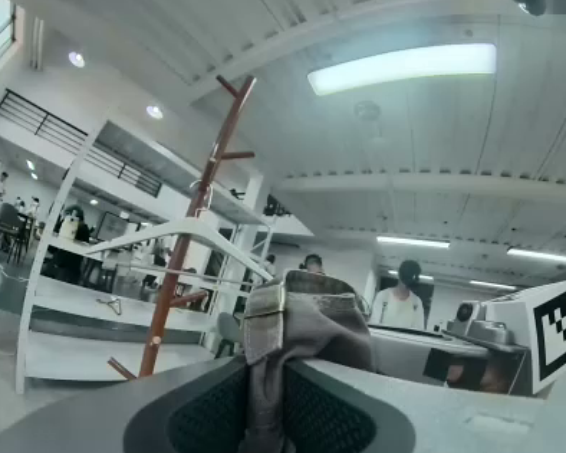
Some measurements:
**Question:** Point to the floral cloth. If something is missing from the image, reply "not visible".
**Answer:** not visible

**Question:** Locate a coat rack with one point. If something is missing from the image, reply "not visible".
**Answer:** (177, 262)

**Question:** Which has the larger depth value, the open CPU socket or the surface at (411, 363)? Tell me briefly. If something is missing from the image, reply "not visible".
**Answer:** not visible

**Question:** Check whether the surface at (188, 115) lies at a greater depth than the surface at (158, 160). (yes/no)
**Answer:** Yes.

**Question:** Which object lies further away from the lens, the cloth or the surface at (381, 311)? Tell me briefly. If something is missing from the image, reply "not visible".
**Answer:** The surface at (381, 311) is further away.

